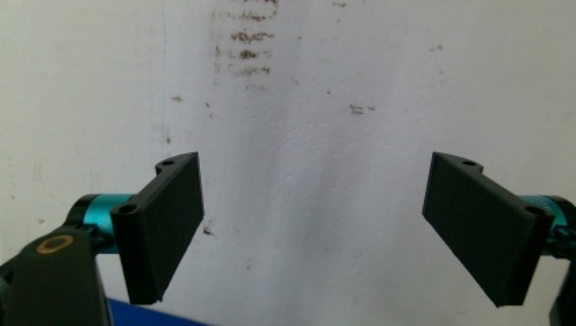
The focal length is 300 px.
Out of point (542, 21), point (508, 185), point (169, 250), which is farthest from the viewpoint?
point (508, 185)

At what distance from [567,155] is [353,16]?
0.514 ft

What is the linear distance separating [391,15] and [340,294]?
196 millimetres

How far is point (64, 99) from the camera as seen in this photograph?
22.5cm

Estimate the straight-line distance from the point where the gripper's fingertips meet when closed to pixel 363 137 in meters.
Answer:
0.095

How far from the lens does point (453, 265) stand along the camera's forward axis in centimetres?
20.6

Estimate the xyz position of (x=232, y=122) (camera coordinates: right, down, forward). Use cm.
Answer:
(-3.9, -2.8, 20.7)

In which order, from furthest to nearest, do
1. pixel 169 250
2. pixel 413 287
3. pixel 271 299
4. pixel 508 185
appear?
1. pixel 271 299
2. pixel 413 287
3. pixel 508 185
4. pixel 169 250

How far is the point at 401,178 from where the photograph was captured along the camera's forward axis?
0.198 metres

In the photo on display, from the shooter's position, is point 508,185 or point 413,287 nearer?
point 508,185

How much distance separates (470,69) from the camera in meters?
0.178

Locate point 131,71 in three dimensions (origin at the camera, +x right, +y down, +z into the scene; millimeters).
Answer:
(-113, -66, 211)

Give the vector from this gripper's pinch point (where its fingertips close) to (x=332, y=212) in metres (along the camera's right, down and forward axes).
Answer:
(0.022, 0.028, 0.097)

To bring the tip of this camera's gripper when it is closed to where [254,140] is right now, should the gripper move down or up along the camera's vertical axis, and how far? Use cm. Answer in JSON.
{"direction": "up", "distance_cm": 2.3}

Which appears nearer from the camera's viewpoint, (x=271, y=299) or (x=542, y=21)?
(x=542, y=21)

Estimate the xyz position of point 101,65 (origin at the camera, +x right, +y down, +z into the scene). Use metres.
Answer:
(-0.137, -0.071, 0.214)

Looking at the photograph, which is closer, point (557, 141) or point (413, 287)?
point (557, 141)

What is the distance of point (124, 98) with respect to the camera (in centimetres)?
21.7

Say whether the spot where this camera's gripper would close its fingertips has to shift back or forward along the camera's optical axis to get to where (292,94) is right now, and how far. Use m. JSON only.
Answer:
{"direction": "forward", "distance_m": 0.083}

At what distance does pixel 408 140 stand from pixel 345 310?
137mm

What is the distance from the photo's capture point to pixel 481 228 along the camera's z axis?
0.079 metres

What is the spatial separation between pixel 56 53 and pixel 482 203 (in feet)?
0.919

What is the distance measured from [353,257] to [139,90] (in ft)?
0.650

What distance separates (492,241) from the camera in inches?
2.95

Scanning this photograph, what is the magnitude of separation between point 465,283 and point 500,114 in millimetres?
118

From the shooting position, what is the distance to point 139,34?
0.671 feet

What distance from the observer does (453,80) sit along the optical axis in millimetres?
181
